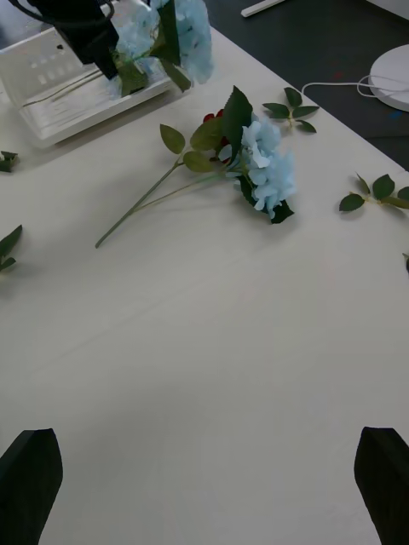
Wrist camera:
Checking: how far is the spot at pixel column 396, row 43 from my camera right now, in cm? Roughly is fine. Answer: 194 cm.
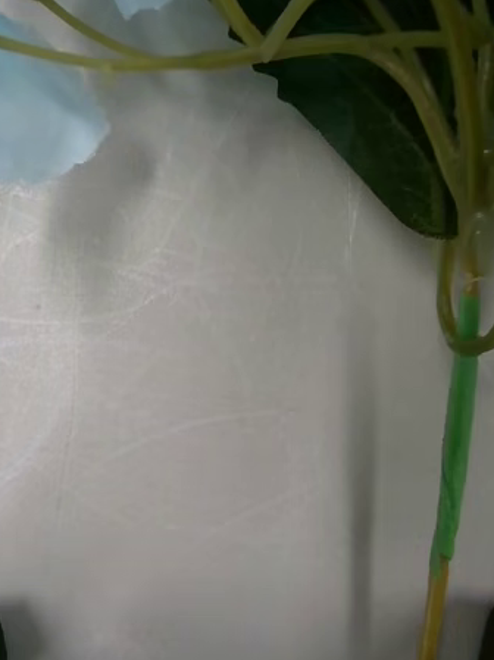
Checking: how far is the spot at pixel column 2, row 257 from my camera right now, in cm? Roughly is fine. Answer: 10 cm.
